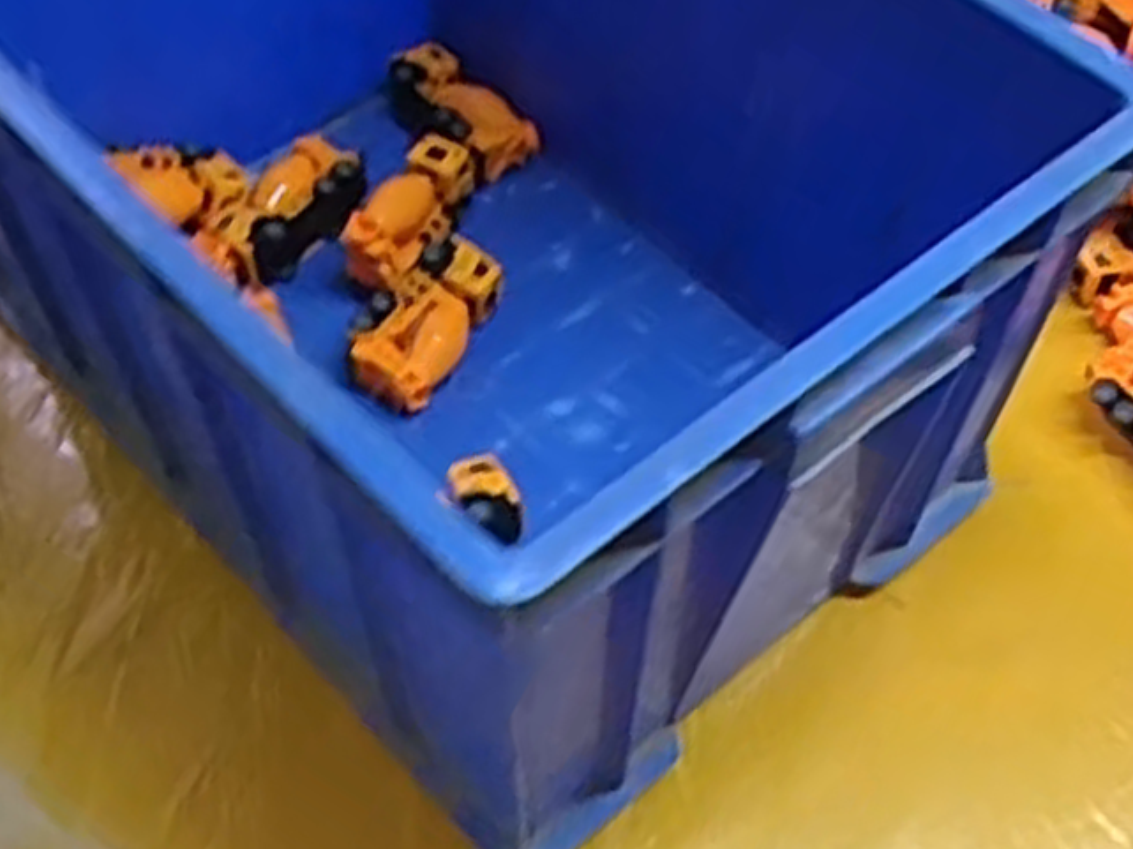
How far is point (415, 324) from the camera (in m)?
0.765
